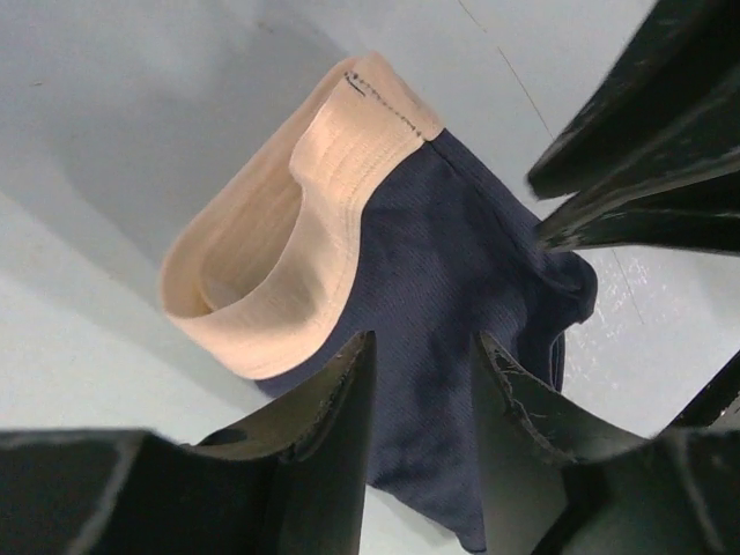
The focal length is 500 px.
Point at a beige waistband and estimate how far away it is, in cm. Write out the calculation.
Location: (360, 138)
Endpoints: (200, 344), (422, 104)
Size in the image = √((422 − 200)² + (344 − 104)²) = 327 px
True size ≈ 10.9 cm
Depth = focal length × true size ÷ size in the image = 500 × 10.9 ÷ 327 = 16.7 cm
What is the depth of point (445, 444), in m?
0.246
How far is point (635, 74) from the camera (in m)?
0.115
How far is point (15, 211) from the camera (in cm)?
16.1
